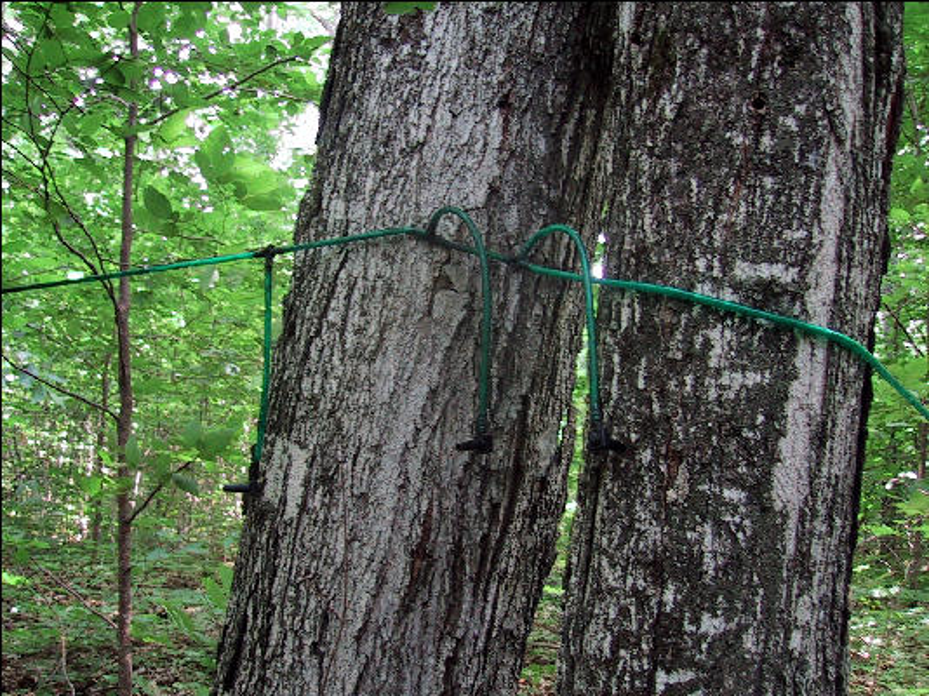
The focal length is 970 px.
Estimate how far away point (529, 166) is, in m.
1.299
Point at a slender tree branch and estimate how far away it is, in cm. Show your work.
Position in the image: (228, 87)
Edges: (148, 124), (298, 56)
Size in pixels = √((298 − 148)² + (124 − 56)²) = 165 px
Actual size ≈ 31.4 cm
Distance from the camera = focal length × actual size ÷ size in pixels = 970 × 31.4 ÷ 165 = 184.6 cm
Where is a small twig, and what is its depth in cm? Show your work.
Position in the image: (75, 594)
Edges: (33, 561), (115, 627)
Size in pixels = √((115 − 33)² + (627 − 561)²) = 105 px
Actual size ≈ 20.9 cm
Distance from the camera = focal length × actual size ÷ size in pixels = 970 × 20.9 ÷ 105 = 193.1 cm
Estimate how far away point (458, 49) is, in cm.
128.8
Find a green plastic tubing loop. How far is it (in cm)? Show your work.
Position in the image: (484, 326)
Edges: (458, 207), (487, 451)
Size in pixels = √((487 − 458)² + (451 − 207)²) = 246 px
Actual size ≈ 30.0 cm
Distance from the camera = focal length × actual size ÷ size in pixels = 970 × 30.0 ÷ 246 = 118.3 cm
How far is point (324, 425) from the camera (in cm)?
124.7
